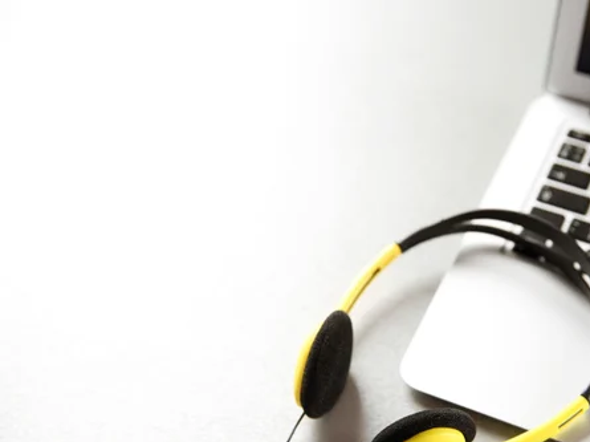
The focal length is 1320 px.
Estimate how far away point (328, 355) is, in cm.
66.2
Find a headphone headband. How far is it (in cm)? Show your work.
Pixel: (446, 428)
Edges: (313, 417), (581, 250)
Span in the image = √((581 - 313)² + (417 - 250)²) = 316 px
True span ≈ 15.7 cm
Depth = focal length × true span / span in the image = 1320 × 15.7 / 316 = 65.6 cm
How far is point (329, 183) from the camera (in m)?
0.778
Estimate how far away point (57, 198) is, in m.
0.776
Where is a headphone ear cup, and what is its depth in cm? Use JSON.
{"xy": [415, 429], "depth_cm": 62.5}
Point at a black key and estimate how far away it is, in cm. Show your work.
Pixel: (564, 199)
Edges: (538, 194), (589, 206)
Span in the image = √((589 - 538)² + (206 - 194)²) = 52 px
True span ≈ 2.9 cm
Depth = focal length × true span / span in the image = 1320 × 2.9 / 52 = 73.6 cm
